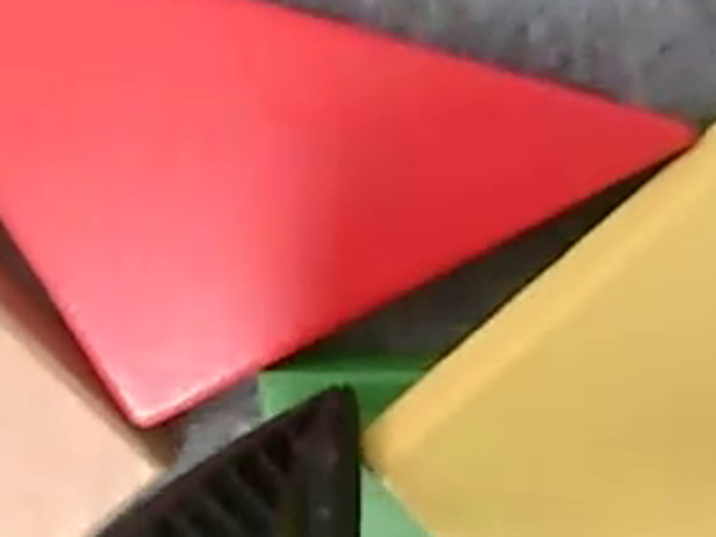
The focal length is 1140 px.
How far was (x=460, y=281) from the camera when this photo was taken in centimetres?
12.9

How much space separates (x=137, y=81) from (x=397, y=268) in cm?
3.4

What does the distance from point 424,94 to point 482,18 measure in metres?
0.012

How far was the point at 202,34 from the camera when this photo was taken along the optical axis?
0.389ft

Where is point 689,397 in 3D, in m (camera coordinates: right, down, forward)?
(0.034, 0.013, 0.116)

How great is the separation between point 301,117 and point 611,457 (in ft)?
0.156

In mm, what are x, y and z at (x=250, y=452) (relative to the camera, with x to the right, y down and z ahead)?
(-10, 18, 111)

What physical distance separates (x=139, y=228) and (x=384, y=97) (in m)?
0.030

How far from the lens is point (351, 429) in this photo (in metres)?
0.120

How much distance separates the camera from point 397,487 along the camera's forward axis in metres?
0.119

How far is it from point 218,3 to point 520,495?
0.196ft

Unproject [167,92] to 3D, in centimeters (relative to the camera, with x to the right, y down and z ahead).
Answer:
(-2.0, -1.9, 12.0)

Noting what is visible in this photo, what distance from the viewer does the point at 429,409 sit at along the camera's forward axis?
0.118 metres

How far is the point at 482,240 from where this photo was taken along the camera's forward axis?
4.65 inches

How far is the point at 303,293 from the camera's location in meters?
0.122

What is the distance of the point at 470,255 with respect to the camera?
119 mm

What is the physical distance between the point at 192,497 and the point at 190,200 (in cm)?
3.3

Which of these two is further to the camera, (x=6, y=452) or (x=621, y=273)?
(x=6, y=452)

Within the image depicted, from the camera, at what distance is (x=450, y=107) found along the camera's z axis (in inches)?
4.58
